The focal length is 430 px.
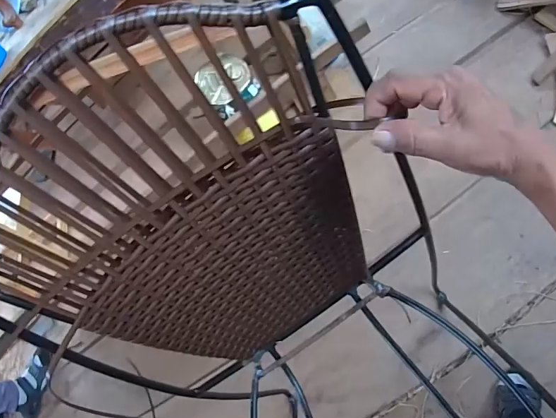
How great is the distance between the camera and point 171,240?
0.382 m

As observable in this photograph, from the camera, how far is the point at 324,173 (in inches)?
15.74

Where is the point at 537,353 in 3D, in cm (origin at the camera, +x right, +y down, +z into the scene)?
(57.9, 29.7, 78.9)

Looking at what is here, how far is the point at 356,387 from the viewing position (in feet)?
3.003

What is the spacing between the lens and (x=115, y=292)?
38.6 centimetres

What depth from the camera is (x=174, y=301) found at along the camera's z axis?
0.424 metres

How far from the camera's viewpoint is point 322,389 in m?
0.940

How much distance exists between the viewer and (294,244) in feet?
1.459

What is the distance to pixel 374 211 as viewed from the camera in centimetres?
107.2

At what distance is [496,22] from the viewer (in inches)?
46.60

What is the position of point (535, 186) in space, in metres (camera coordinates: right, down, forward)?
(0.171, -0.019, 0.252)

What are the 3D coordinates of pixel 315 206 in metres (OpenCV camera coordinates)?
(0.037, -0.002, 0.422)
